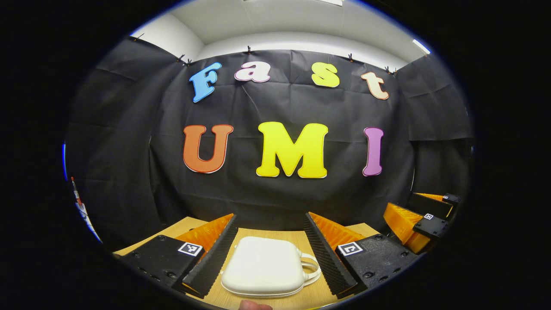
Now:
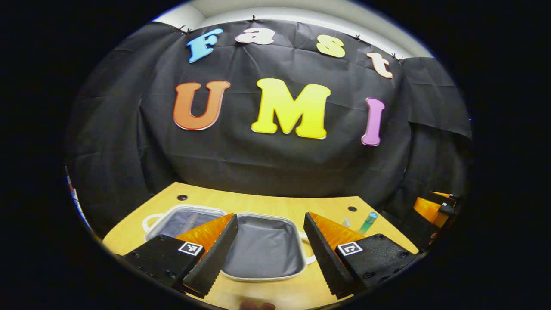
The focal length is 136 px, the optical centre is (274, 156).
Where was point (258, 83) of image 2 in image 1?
[259, 128]
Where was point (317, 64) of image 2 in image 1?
[313, 99]
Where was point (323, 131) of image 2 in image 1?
[324, 171]
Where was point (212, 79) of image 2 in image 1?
[216, 122]
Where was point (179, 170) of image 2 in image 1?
[191, 208]
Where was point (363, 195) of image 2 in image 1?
[368, 221]
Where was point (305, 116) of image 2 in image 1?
[305, 157]
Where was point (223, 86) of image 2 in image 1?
[227, 130]
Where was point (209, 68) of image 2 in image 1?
[212, 109]
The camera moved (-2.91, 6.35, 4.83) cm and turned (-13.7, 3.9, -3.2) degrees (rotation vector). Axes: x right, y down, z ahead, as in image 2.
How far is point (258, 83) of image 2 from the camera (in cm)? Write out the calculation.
Match in image 1: (259, 128)
Lens distortion: too large to triangulate
Depth by eye ≈ 52.2 cm
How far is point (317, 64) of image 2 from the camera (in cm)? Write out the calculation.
Match in image 1: (313, 99)
Lens distortion: too large to triangulate
Depth by eye ≈ 50.4 cm
